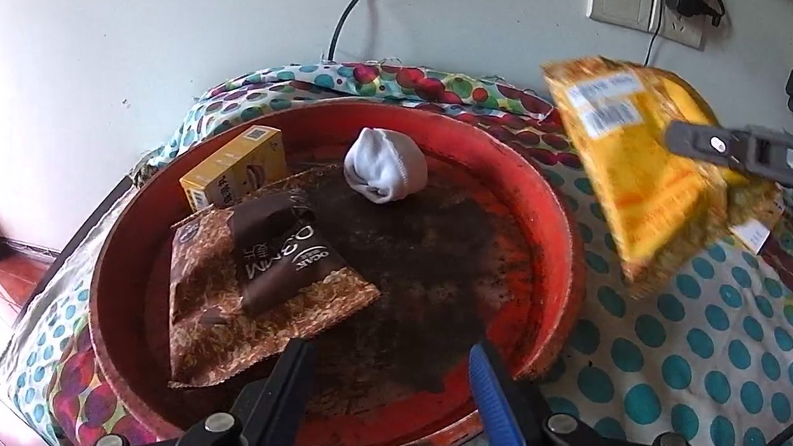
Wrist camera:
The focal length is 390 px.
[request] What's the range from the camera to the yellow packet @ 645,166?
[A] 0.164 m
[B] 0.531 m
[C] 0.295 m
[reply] A
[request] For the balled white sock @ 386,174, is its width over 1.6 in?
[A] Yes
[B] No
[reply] A
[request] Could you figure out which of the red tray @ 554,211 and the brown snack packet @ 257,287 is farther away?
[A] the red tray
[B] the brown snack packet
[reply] A
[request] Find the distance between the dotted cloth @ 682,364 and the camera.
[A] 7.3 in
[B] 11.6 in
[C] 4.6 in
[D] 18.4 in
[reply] A
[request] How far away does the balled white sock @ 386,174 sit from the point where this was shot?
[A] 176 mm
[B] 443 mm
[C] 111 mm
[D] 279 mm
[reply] D
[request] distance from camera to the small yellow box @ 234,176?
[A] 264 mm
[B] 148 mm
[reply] A
